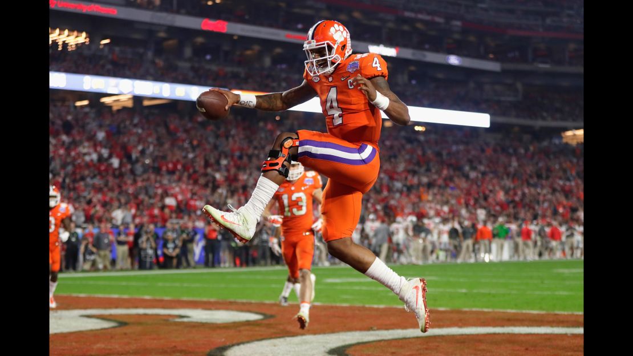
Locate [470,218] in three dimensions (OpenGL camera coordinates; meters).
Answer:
(6.52, -1.70, -30.98)

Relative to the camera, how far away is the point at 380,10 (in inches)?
1672

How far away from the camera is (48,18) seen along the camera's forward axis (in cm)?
298

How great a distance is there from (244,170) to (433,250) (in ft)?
26.7

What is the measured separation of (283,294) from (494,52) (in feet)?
134

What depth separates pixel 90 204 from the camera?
2292 centimetres

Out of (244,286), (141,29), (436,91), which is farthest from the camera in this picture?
(436,91)

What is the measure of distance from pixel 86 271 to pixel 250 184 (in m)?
8.60

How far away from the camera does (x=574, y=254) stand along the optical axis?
30250 millimetres

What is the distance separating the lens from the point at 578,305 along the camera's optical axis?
1105 cm

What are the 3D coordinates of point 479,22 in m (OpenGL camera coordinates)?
(10.19, 9.73, -45.91)

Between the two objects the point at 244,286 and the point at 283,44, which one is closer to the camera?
the point at 244,286

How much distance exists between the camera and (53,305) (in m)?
11.0

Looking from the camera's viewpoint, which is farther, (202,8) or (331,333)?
(202,8)

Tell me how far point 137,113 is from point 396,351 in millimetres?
27043

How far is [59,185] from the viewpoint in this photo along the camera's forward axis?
904 inches

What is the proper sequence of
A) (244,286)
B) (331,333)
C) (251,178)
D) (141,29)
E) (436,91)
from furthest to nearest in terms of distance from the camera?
(436,91) → (141,29) → (251,178) → (244,286) → (331,333)

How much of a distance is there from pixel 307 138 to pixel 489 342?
3.37 m

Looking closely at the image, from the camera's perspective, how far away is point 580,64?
49000mm

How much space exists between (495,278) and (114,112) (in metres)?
19.2

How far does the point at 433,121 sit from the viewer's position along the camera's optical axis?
38.8 m

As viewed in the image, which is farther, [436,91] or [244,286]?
[436,91]

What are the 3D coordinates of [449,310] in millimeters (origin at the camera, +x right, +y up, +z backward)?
(1872, -1864, -10312)
